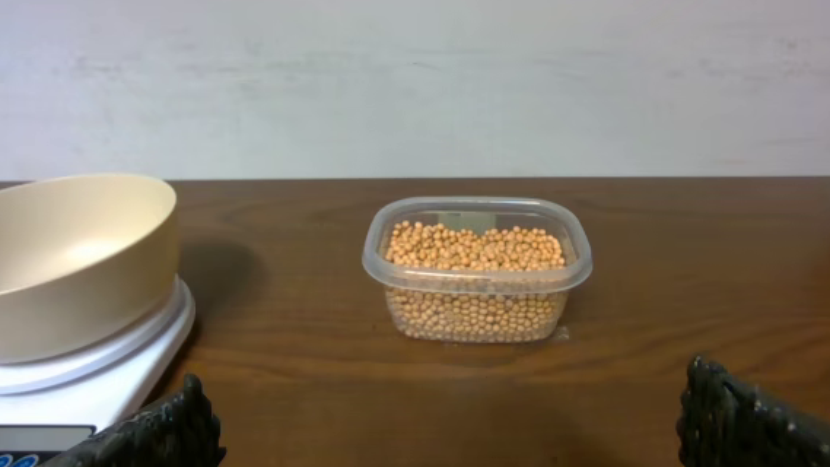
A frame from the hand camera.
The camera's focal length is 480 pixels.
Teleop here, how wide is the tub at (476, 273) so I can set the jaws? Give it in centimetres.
15.0 centimetres
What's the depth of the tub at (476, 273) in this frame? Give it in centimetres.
30.2 centimetres
